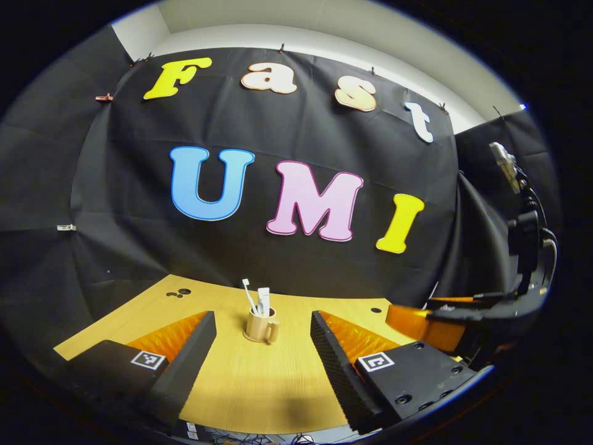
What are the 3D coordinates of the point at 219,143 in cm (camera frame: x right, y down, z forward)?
(-28.4, -35.1, 66.2)

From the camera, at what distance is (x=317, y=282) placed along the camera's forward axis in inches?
33.37

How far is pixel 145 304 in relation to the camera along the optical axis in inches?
18.71

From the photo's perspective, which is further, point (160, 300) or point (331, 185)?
point (331, 185)

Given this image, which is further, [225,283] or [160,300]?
[225,283]

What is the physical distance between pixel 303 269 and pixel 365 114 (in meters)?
0.837

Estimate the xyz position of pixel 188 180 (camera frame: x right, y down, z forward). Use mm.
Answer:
(-404, -187, 652)

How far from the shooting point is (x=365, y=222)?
2.671 feet

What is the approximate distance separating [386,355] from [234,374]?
44.2cm

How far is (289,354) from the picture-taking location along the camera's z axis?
43.6 centimetres

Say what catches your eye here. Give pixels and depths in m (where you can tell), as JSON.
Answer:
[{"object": "pale wooden desktop", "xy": [254, 383]}, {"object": "toothpaste", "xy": [264, 299], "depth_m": 0.495}, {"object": "tan cup", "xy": [260, 326], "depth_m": 0.478}]

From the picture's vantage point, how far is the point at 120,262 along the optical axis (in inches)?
23.13

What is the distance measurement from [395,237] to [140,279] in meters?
1.198

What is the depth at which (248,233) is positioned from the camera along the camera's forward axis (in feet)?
2.484

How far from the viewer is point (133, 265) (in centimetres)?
63.5

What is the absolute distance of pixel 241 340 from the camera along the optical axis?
0.460 m

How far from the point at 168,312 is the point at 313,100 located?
1.089 metres

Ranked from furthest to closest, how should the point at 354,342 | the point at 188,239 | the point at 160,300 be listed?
the point at 188,239 → the point at 160,300 → the point at 354,342
